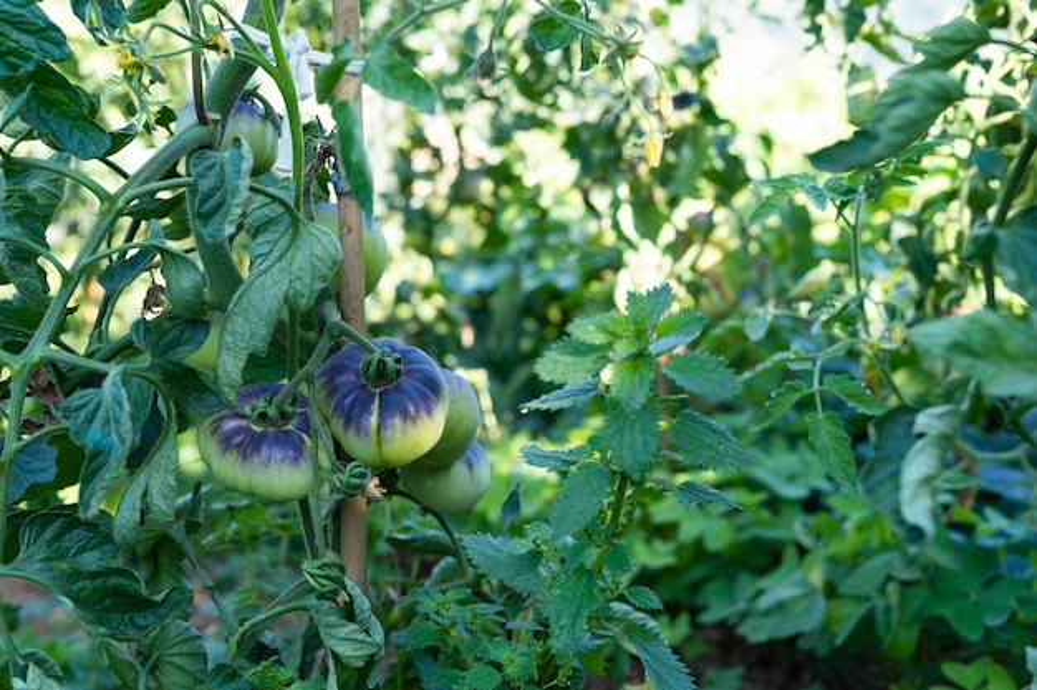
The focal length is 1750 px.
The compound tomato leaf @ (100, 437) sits 90.0 cm from the camera.
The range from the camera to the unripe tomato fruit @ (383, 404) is 101.5 cm.
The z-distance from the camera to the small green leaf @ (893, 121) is 90.8 cm.
